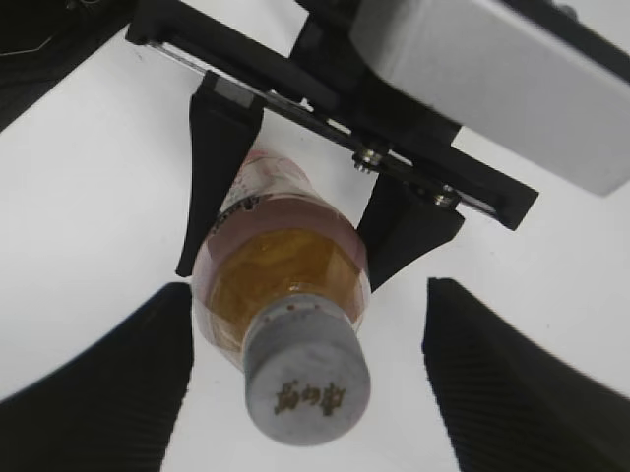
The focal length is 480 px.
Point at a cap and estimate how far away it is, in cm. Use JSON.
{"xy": [307, 376], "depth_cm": 10.0}
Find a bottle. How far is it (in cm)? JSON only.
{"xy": [281, 285], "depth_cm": 12.8}
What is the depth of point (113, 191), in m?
0.293
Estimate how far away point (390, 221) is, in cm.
17.3
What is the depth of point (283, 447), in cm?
35.0
